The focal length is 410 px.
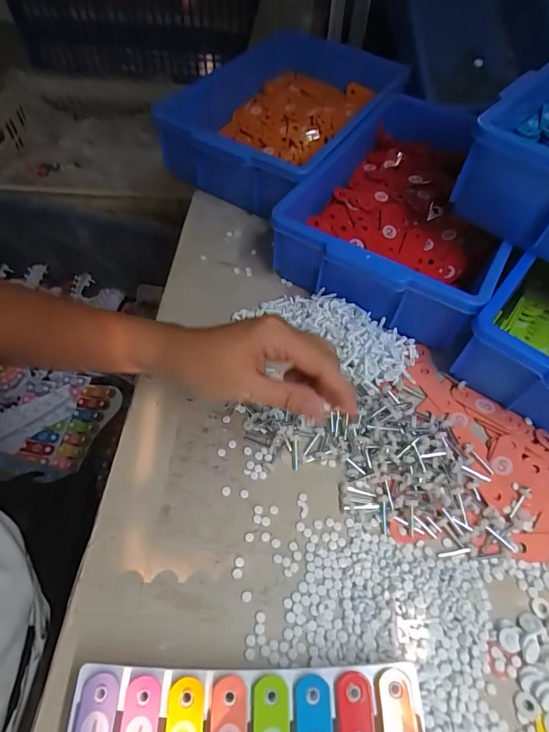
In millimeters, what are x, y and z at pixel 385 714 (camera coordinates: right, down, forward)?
(72, 225, 268)

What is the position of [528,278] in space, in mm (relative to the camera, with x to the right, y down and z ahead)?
(333, -115, 543)

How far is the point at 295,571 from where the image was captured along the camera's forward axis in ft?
1.133

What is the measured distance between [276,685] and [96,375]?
0.839 metres

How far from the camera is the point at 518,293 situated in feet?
1.633

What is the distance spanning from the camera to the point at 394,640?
1.042 feet

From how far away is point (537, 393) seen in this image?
1.282 feet

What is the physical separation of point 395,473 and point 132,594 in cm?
24.5

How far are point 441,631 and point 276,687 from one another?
14.0 centimetres

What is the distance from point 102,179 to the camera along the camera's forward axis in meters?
1.135

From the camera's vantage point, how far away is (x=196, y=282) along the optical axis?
21.95 inches

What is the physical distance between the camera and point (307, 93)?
2.181 feet

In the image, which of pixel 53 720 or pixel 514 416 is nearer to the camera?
pixel 53 720

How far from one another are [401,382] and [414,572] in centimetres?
18.5

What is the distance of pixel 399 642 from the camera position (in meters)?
0.317

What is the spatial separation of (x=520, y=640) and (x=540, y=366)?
0.221m

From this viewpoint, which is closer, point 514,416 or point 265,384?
point 265,384

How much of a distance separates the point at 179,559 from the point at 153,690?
0.295 ft

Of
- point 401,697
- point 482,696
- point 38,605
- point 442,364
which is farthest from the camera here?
point 442,364

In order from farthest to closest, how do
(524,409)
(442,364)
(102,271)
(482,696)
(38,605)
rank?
(102,271), (442,364), (524,409), (38,605), (482,696)

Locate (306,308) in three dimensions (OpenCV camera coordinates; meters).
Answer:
(0.037, -0.066, 0.481)

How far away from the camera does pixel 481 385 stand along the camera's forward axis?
43.6 centimetres

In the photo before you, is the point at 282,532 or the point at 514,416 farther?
the point at 514,416
